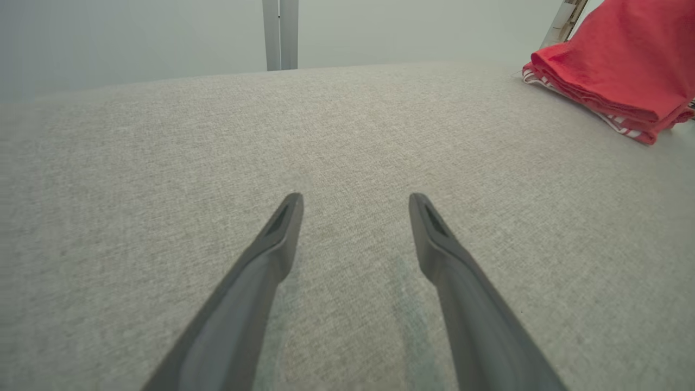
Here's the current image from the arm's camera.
The spot at (622, 327) is how far from the camera (centimeters)?
roughly 11.7 centimeters

Depth reading at the spot at (302, 172) (centimeters)?
roughly 15.6 centimeters

Work out how far the spot at (482, 84) is from the camera's viewpoint. [centimeters]
roughly 33.9 centimeters

The spot at (260, 99) is how far from the spot at (302, 172) (centimeters)?
roughly 10.5 centimeters

Which one is deeper in the image, the spot at (434, 311) or the spot at (260, 99)?
the spot at (260, 99)

